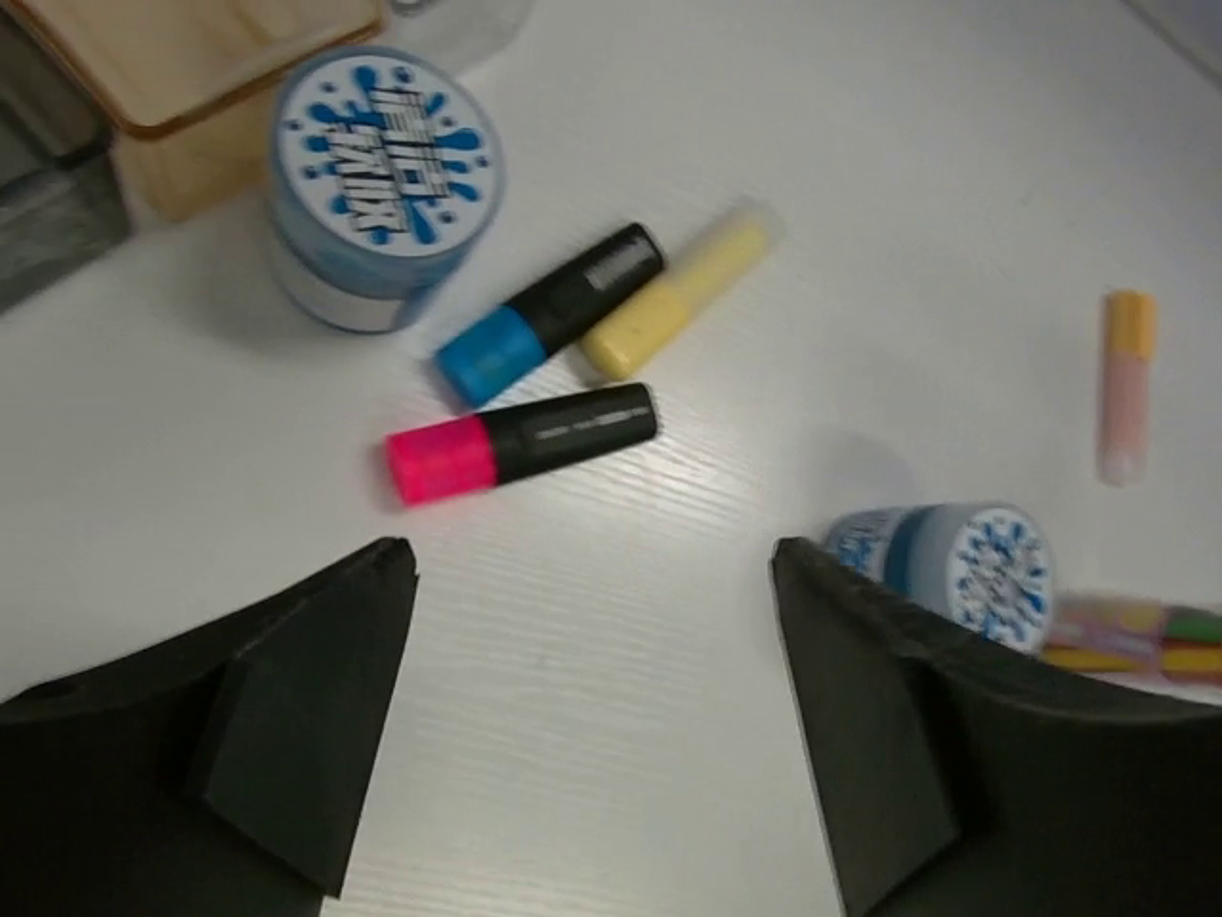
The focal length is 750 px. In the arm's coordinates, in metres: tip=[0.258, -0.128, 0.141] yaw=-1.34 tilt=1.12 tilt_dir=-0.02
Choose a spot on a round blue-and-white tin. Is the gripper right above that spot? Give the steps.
Round blue-and-white tin: pixel (388, 170)
Where the gripper would land: (436, 571)
Error right in the image ≈ -0.034 m
Error up in the image ≈ 0.105 m
Image right, in the arm's axes = (cos(yaw), sin(yaw)) = (cos(-1.34), sin(-1.34)) = (0.229, -0.973)
Image up, in the arm's axes = (-sin(yaw), cos(yaw)) = (0.973, 0.229)
Move = error right × image right + error up × image up = -0.034 × (0.229, -0.973) + 0.105 × (0.973, 0.229) = (0.094, 0.057) m
Goal = tip + move = (0.258, -0.128) + (0.094, 0.057) = (0.352, -0.071) m
Distance to move = √(0.094² + 0.057²) = 0.110 m
Lined up (within 0.02 m)? 0.110 ≥ 0.02, so no
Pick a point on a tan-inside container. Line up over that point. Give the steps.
Tan-inside container: pixel (201, 42)
Where the gripper would land: (436, 571)
Error right in the image ≈ -0.086 m
Error up in the image ≈ 0.175 m
Image right, in the arm's axes = (cos(yaw), sin(yaw)) = (cos(-1.34), sin(-1.34)) = (0.229, -0.973)
Image up, in the arm's axes = (-sin(yaw), cos(yaw)) = (0.973, 0.229)
Move = error right × image right + error up × image up = -0.086 × (0.229, -0.973) + 0.175 × (0.973, 0.229) = (0.151, 0.124) m
Goal = tip + move = (0.258, -0.128) + (0.151, 0.124) = (0.409, -0.004) m
Distance to move = √(0.151² + 0.124²) = 0.195 m
Already lined up (within 0.02 m)? 0.195 ≥ 0.02, so no
